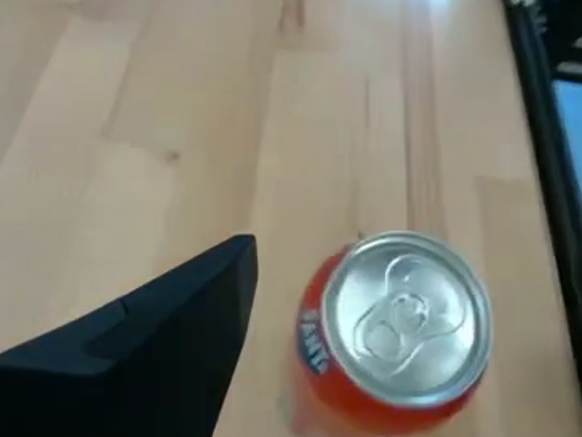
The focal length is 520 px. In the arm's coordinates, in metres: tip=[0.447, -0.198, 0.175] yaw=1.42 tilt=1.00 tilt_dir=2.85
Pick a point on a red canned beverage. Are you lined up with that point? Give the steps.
Red canned beverage: at (389, 354)
Where the gripper would land if it went straight down: (358, 336)
Offset right in the picture: about 0.009 m
Offset up in the picture: about -0.005 m
Picture right, in the arm's axes = (cos(yaw), sin(yaw)) = (cos(1.42), sin(1.42)) = (0.150, 0.989)
Picture up, in the arm's axes = (-sin(yaw), cos(yaw)) = (-0.989, 0.150)
Move = offset right * picture right + offset up * picture up = 0.009 * (0.150, 0.989) + (-0.005) * (-0.989, 0.150) = (0.006, 0.008) m
New position = tip + move = (0.447, -0.198) + (0.006, 0.008) = (0.453, -0.190) m
Length of the move = sqrt(0.006^2 + 0.008^2) = 0.010 m
Lined up (within 0.02 m)? 0.010 < 0.02, so yes
